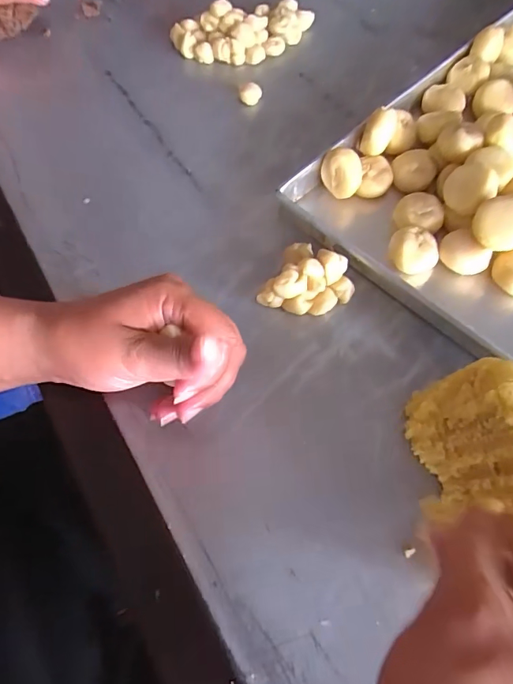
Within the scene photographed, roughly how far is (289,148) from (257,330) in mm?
212

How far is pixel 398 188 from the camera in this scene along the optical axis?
0.41 meters

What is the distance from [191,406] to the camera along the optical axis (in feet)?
0.86

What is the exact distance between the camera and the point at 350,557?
26.9cm

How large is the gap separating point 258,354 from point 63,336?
0.451 ft

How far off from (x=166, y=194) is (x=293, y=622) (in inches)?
13.74

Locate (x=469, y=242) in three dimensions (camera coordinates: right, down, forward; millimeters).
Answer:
(168, -78, 358)

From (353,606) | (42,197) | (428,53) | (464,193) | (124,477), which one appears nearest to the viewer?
(353,606)

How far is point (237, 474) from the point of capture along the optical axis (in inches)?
11.55

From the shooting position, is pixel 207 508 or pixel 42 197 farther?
pixel 42 197

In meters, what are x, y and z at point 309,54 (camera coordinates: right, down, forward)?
(0.061, -0.327, 0.517)

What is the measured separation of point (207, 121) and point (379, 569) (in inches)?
16.84

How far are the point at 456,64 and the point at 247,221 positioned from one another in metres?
0.28

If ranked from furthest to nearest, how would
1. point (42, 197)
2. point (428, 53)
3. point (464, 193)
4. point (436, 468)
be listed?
point (428, 53) > point (42, 197) > point (464, 193) > point (436, 468)

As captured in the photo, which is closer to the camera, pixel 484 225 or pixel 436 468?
pixel 436 468

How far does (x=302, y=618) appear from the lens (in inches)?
9.96

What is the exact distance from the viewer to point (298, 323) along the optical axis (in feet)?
1.15

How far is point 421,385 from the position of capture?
12.56 inches

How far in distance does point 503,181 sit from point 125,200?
12.67 inches

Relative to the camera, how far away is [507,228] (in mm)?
338

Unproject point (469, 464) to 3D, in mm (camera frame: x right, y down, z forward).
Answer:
(129, 74, 274)

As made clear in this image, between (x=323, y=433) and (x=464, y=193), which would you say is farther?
(x=464, y=193)

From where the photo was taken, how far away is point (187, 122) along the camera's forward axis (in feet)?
1.50
